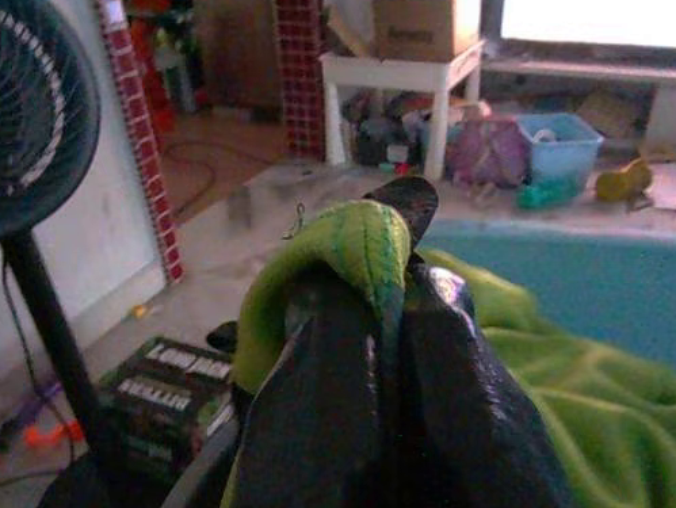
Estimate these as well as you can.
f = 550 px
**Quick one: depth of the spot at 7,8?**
19.6 in.

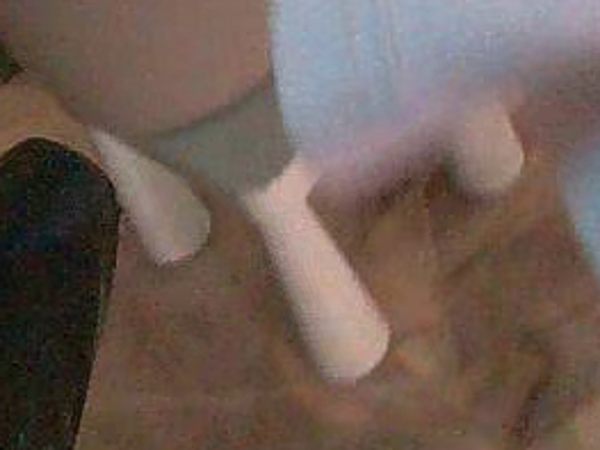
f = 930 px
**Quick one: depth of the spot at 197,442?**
37.2 in.

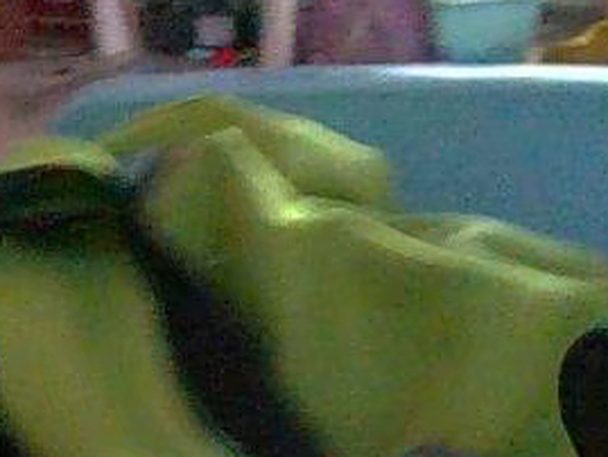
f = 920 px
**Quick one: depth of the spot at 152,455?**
5.8 in.

